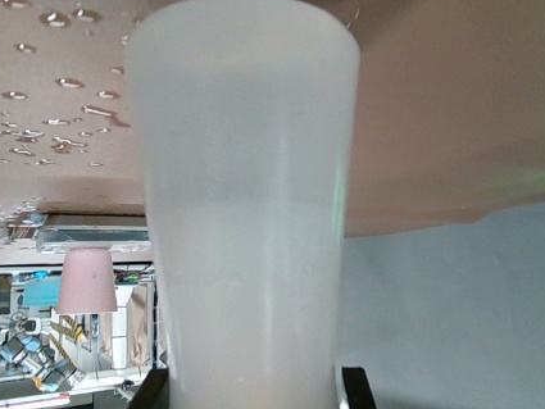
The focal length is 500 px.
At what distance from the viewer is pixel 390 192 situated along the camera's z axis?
0.575 metres

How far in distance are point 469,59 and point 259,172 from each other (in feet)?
0.507

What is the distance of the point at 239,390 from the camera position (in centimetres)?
11.6

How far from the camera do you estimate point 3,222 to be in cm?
69.1

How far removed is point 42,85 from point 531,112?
10.80 inches

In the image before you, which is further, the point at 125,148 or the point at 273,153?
the point at 125,148

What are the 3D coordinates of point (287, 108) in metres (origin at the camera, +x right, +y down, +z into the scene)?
(0.004, -0.022, 0.116)

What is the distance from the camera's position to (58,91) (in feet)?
0.799

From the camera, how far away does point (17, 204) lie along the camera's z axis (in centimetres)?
55.6

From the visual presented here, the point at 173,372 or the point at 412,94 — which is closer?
the point at 173,372

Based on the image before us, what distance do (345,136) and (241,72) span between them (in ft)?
0.114

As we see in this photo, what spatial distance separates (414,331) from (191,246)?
177.2cm

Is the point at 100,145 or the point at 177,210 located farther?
the point at 100,145

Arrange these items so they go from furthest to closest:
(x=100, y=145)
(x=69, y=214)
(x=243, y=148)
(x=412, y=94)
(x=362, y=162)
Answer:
1. (x=69, y=214)
2. (x=362, y=162)
3. (x=100, y=145)
4. (x=412, y=94)
5. (x=243, y=148)

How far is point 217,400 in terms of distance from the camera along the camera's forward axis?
11.7 centimetres

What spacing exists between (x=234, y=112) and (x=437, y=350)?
1.721 m

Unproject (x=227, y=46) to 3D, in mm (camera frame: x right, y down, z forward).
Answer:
(-10, -36, 113)

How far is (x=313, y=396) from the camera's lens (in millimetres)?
123

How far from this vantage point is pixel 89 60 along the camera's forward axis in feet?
0.701

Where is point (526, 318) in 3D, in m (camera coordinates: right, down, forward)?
(0.721, 0.324, 1.374)

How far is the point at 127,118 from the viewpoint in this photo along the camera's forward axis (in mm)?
286

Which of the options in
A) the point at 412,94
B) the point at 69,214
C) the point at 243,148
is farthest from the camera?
the point at 69,214

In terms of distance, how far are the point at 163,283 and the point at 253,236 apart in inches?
1.10
